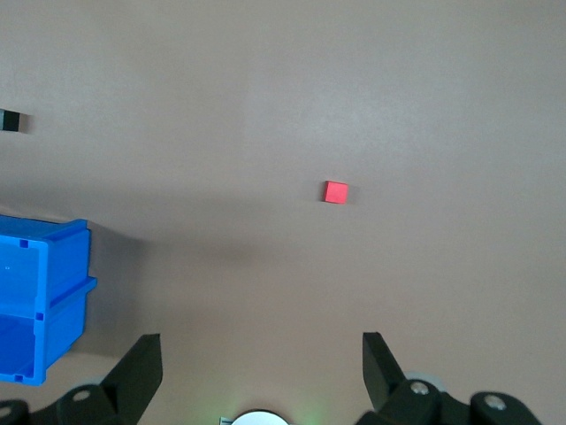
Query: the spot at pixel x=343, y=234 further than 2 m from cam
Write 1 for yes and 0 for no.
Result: 0
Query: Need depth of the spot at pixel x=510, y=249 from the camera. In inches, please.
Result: ~25.6 in.
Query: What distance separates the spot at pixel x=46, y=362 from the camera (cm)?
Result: ~56.0 cm.
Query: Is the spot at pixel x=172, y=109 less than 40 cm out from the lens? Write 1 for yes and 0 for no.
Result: 0
